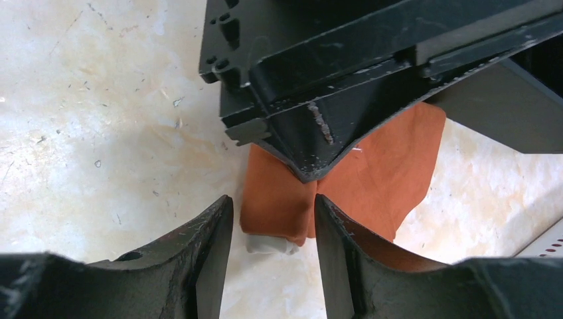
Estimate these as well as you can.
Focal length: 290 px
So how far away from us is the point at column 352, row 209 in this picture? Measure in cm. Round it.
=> ~19cm.
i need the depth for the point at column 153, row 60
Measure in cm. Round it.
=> ~14cm.
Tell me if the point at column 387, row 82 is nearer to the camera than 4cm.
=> No.
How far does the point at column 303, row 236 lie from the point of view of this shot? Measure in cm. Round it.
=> ~15cm.
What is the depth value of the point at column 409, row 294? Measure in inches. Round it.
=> ~2in.
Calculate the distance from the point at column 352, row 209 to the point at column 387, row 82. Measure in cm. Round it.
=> ~11cm.
